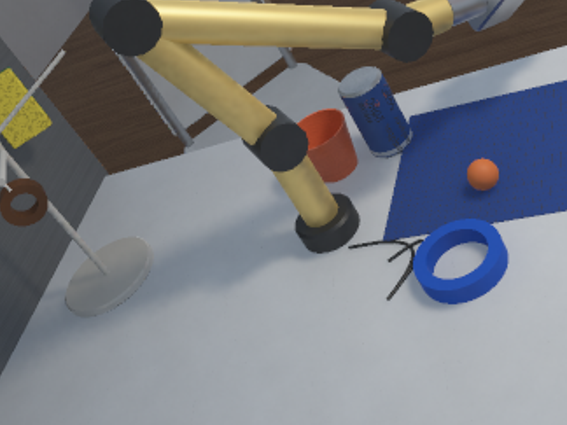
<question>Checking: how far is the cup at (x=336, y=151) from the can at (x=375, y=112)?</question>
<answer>0.3 feet.</answer>
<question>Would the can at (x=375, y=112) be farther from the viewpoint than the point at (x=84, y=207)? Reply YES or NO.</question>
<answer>NO.</answer>
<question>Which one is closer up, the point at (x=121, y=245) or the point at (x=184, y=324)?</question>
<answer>The point at (x=184, y=324).</answer>
